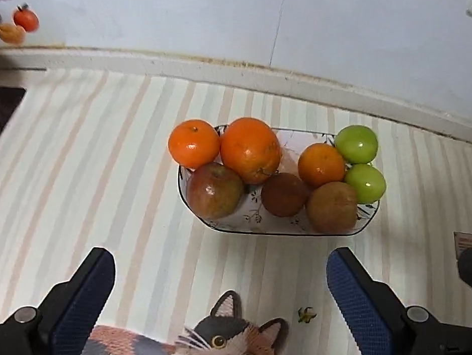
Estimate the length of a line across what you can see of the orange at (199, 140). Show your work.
Actual span: about 6.1 cm
Opposite edges: (171, 155), (216, 132)
Span in pixels = sqrt((216 - 171)^2 + (155 - 132)^2) = 51 px
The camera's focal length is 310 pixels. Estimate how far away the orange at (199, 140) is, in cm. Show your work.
Depth = focal length * actual span / span in pixels = 310 * 6.1 / 51 = 37.1 cm
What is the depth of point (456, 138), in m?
0.50
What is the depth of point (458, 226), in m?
0.40
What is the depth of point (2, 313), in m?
0.30
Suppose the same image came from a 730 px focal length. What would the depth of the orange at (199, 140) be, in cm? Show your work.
Depth = focal length * actual span / span in pixels = 730 * 6.1 / 51 = 87.3 cm
